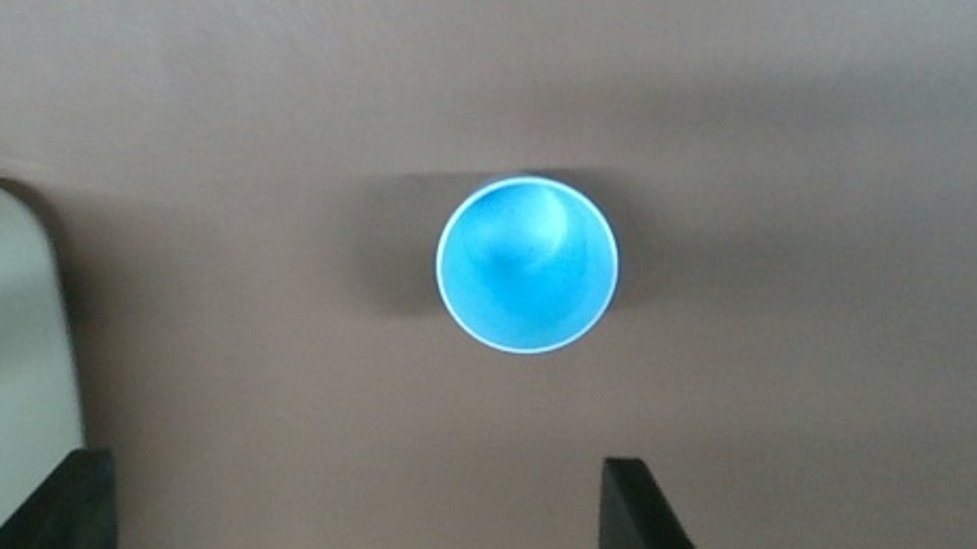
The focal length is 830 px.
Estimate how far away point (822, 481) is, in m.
0.448
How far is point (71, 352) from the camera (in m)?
0.457
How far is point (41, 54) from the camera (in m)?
0.429
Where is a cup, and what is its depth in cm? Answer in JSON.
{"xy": [524, 250], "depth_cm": 43.2}
